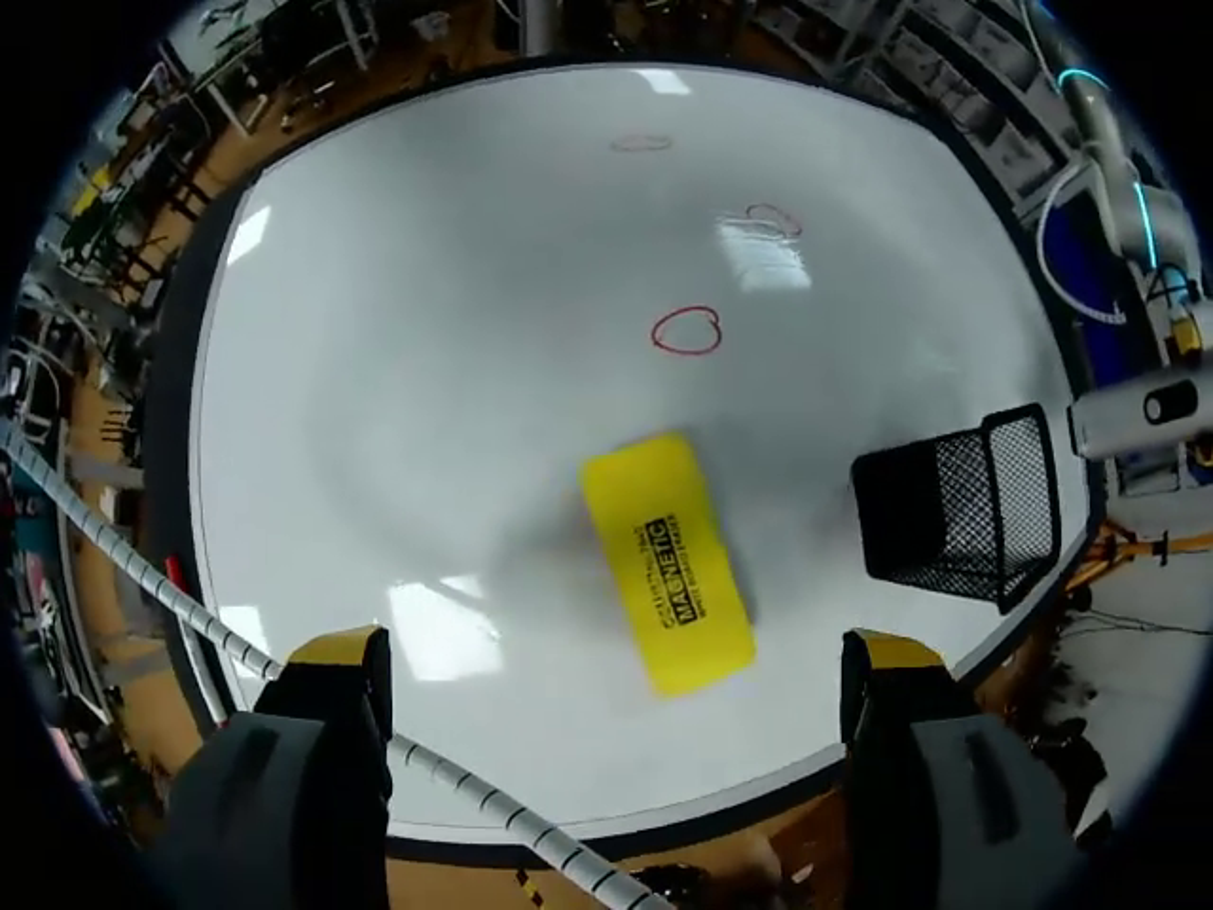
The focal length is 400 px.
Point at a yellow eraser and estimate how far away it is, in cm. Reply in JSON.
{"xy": [647, 491], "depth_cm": 15.8}
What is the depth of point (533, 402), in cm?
18.9
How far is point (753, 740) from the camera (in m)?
0.17
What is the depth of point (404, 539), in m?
0.18
